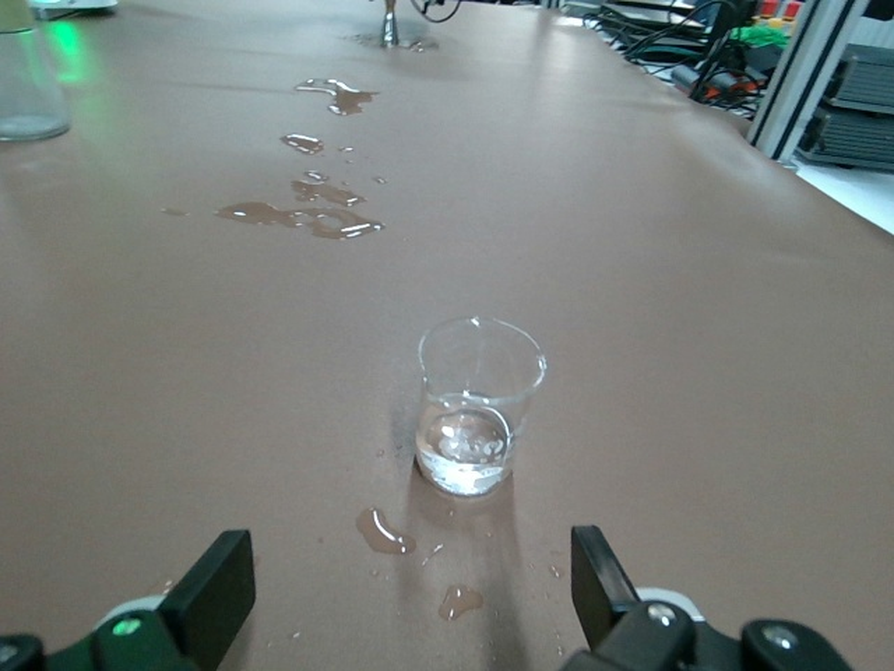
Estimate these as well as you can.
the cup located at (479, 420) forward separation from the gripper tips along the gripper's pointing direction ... 10.4 cm
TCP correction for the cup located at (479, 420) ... 2.6 cm to the right; 0.7 cm up
